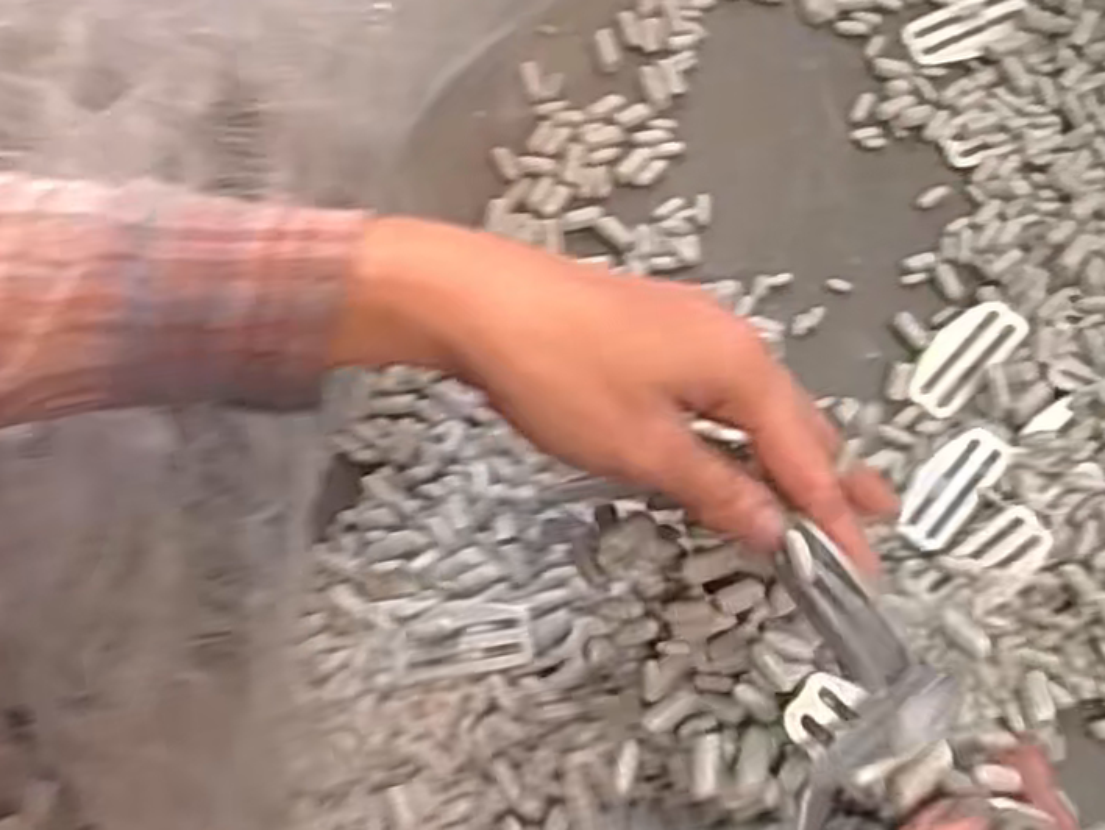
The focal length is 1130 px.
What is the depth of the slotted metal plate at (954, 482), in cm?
50.9
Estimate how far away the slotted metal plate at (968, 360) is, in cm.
52.8
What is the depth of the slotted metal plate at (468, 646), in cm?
45.4
